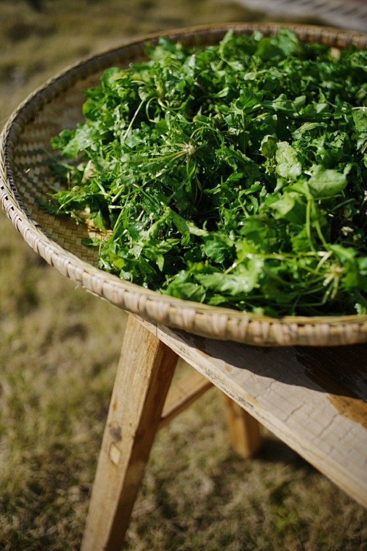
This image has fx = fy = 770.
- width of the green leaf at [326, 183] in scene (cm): 4.1
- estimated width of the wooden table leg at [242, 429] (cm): 5.5
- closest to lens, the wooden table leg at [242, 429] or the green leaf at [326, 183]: green leaf
